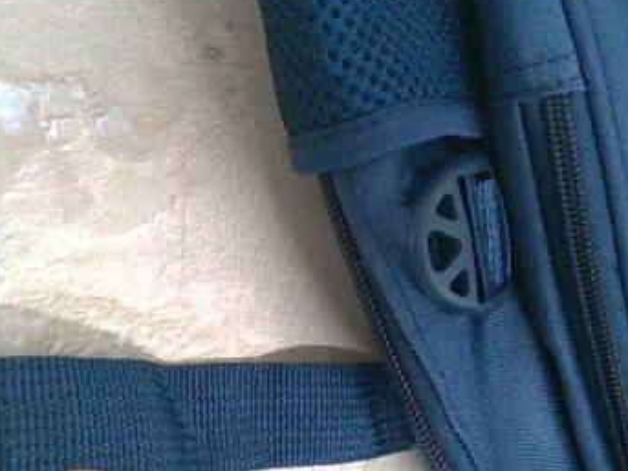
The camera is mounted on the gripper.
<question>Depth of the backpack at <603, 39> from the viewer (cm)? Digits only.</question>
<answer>14.0</answer>
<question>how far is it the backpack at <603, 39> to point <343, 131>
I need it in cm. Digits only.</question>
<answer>5.7</answer>
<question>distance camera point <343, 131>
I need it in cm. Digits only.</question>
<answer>13.7</answer>
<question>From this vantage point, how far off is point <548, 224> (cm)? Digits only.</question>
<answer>14.8</answer>
